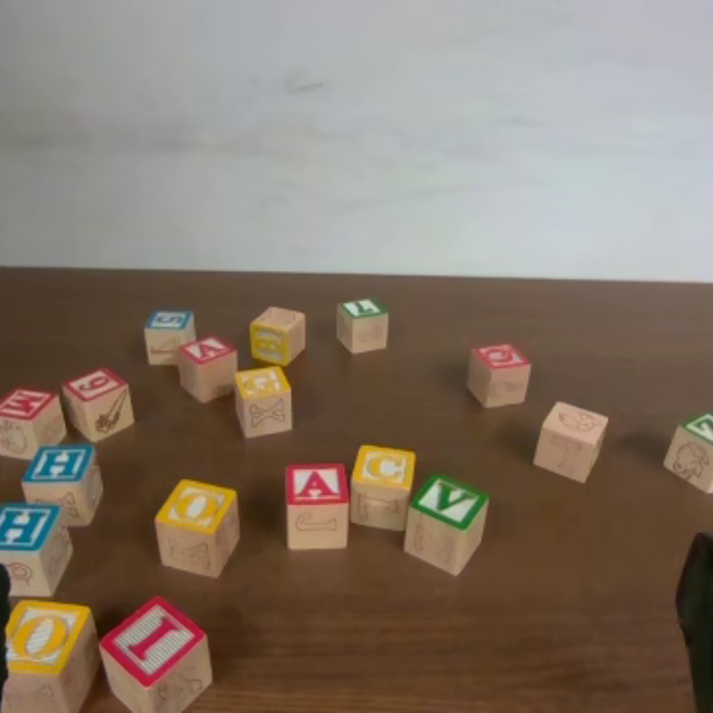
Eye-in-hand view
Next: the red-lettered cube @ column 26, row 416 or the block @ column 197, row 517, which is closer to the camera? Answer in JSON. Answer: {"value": "block"}
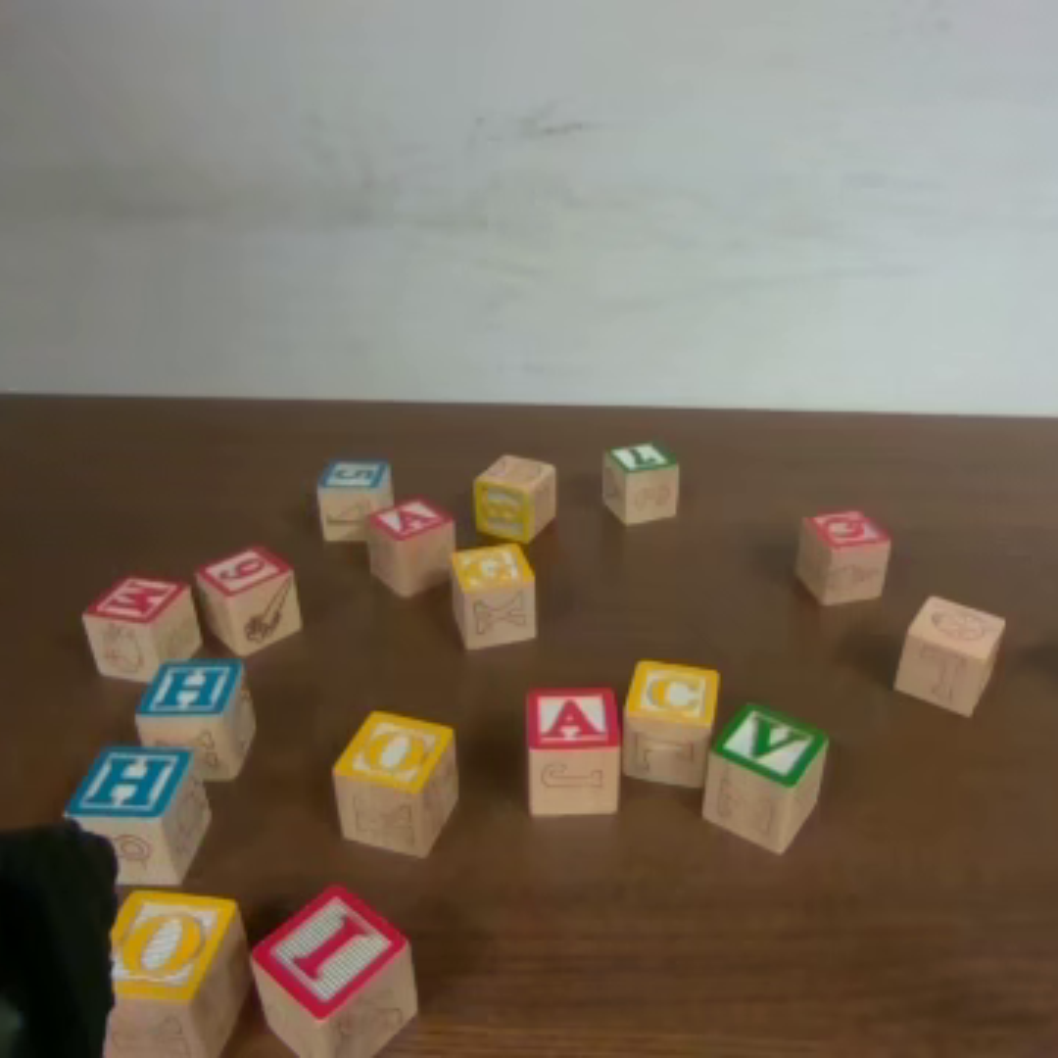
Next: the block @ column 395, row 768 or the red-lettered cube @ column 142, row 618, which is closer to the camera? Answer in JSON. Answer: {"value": "block"}
